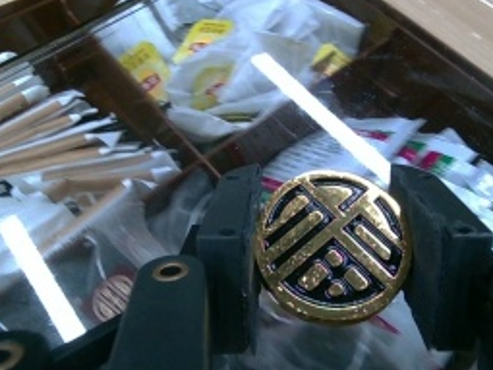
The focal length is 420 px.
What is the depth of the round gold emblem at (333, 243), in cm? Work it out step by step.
Physical size ≈ 3.1 cm
Endpoints: (324, 319), (342, 173)
Size in pixels = √((342 - 324)² + (319 - 173)²) = 147 px
Depth = focal length · physical size / size in pixels = 420 · 3.1 / 147 = 8.9 cm
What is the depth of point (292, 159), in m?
0.207
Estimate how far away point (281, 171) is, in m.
0.201
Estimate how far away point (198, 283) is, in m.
0.065
